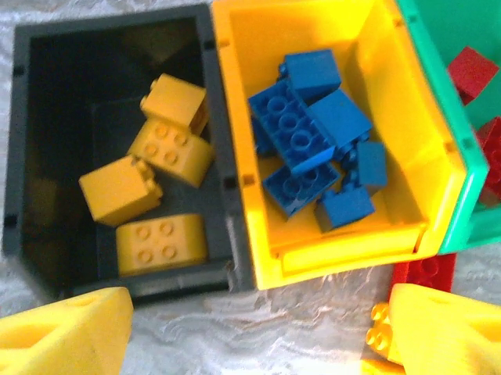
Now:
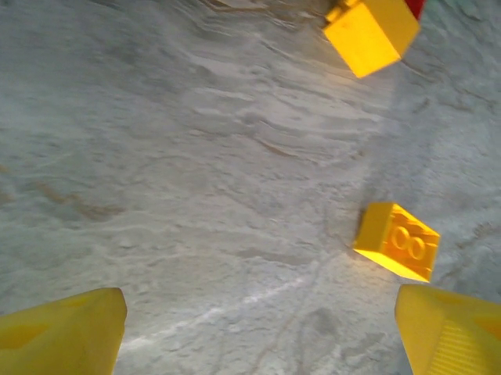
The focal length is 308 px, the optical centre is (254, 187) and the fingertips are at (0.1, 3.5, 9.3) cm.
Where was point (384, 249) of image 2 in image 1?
out of view
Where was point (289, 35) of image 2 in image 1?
[307, 332]
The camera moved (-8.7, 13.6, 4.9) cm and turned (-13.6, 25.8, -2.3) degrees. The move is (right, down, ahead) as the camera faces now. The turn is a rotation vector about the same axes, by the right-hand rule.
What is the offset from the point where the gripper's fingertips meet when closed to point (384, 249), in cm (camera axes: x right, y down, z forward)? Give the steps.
In image 1: out of view, so can't triangulate
Depth ≈ 17.1 cm
Right of the camera = (x − centre x) × depth / focal length = (384 − 254) × 17.1 / 308 = 7.2 cm
Down from the camera = (y − centre y) × depth / focal length = (249 − 187) × 17.1 / 308 = 3.4 cm
From the fingertips = (right, down, depth) − fingertips = (7.2, 3.4, 17.1) − (0.1, 3.5, 9.3) = (7.1, -0.1, 7.8) cm
Is that point where the fingertips would close? no
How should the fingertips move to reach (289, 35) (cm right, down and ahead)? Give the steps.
In image 1: (307, 332)
Lens distortion: small
Corrected for the turn = (307, 332) rotated by (13.6, -25.8, 2.3) degrees = (162, 251)
Parallax in y = 251 − 35 = 216 px
Pixels from centre = 251 − 187 = 64 px
Depth = (focal length × move down − pixels from centre × move ahead) / parallax = (308 × 13.6 − 64 × 4.9) / 216 = (4188.8 − 313.6) / 216 = 3875.2 / 216 = 17.9 cm
Right of the camera = (x − centre x) × depth / focal length = (289 − 254) × 17.9 / 308 = 2.0 cm
Down from the camera = (y − centre y) × depth / focal length = (35 − 187) × 17.9 / 308 = -8.8 cm
From the fingertips = (right, down, depth) − fingertips = (2.0, -8.8, 17.9) − (0.1, 3.5, 9.3) = (1.9, -12.3, 8.6) cm
Is that point where the fingertips would close? no
